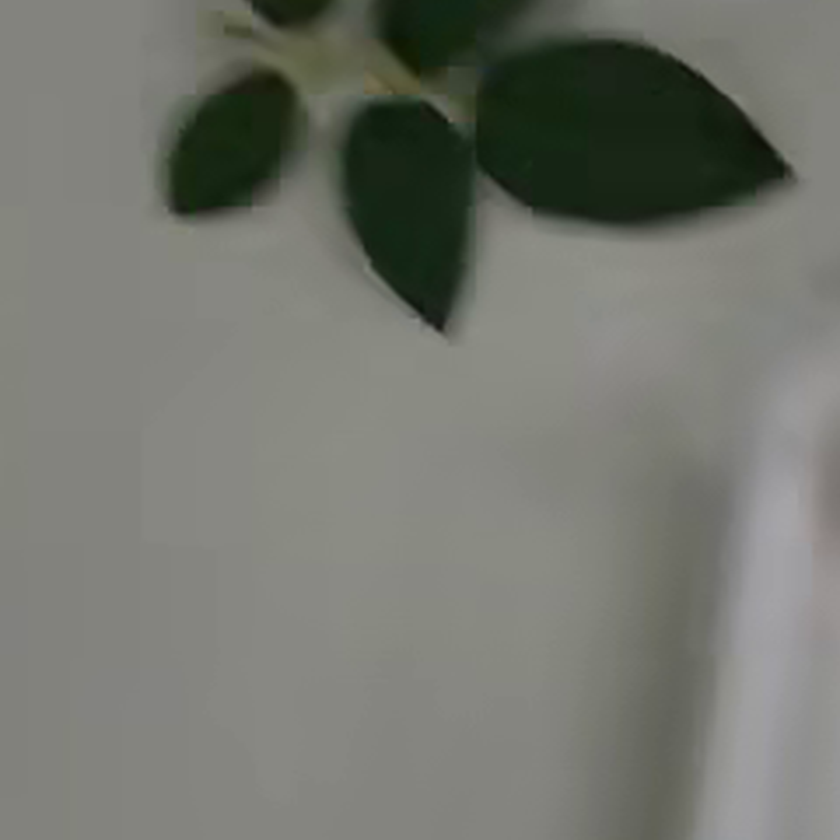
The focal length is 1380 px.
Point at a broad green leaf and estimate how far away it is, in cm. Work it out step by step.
Location: (575, 131)
Edges: (477, 133), (757, 133)
Span in pixels = 757 − 477 = 280 px
Physical span ≈ 6.5 cm
Depth = focal length × physical span ÷ span in pixels = 1380 × 6.5 ÷ 280 = 32.0 cm
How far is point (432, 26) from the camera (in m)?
0.33
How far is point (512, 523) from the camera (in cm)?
31.9
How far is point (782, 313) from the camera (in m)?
0.31
